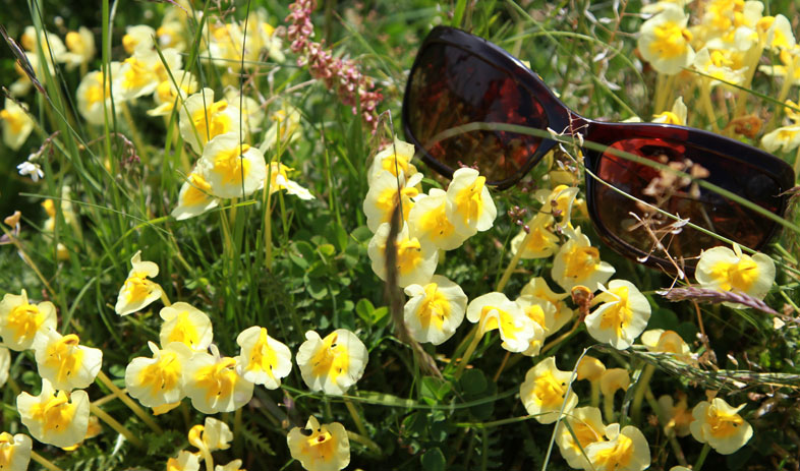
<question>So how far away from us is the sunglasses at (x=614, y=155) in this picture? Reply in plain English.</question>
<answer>37.2 centimeters from the camera.</answer>
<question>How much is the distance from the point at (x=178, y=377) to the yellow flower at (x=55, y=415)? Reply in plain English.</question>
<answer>Looks like 4.3 centimeters.</answer>
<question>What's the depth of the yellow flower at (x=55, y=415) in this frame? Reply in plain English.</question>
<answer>That's 34.9 centimeters.</answer>
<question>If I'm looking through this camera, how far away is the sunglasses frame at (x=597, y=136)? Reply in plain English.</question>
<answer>Roughly 39.1 centimeters.</answer>
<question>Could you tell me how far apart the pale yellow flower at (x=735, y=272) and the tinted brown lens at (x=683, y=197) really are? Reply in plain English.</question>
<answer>I'd say 3.7 centimeters.</answer>
